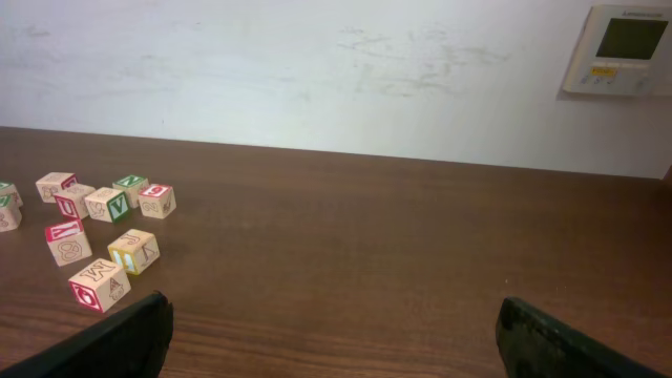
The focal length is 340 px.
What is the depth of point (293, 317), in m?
0.30
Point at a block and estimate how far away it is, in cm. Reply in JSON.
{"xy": [99, 284], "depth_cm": 29.0}
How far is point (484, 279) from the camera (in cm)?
36.1
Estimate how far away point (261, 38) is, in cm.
54.6
